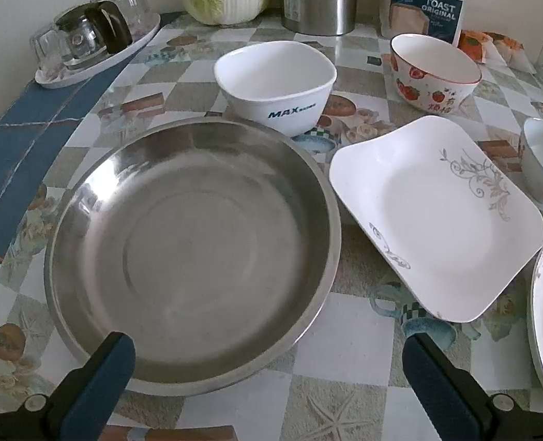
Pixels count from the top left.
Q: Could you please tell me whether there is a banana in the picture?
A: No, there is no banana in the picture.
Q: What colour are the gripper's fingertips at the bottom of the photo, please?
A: The gripper's fingertips are black.
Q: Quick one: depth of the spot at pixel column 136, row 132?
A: Approx. 33.3 cm
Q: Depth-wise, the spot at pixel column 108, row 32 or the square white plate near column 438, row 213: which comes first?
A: The square white plate near column 438, row 213
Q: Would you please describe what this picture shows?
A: A tabletop with a patterned covering holds a large round metal dish, a white plate with a floral design, several bowls and other kitchen items, with two gripper fingers visible at the bottom.
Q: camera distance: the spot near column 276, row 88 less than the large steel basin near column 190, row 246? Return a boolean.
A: False
